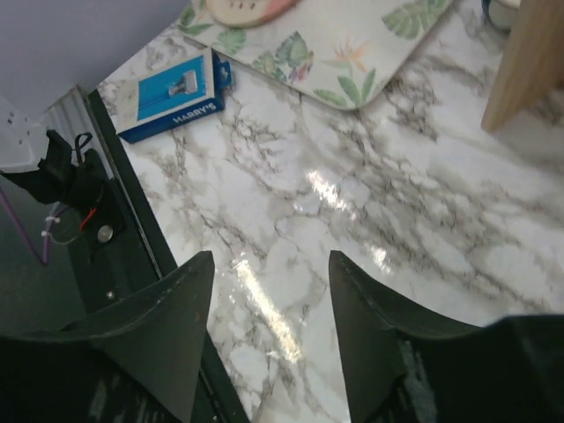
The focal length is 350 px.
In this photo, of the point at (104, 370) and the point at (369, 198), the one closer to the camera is the point at (104, 370).
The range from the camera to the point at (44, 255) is 583 millimeters.
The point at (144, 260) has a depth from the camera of 516 millimeters.
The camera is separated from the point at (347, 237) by 427 millimeters.
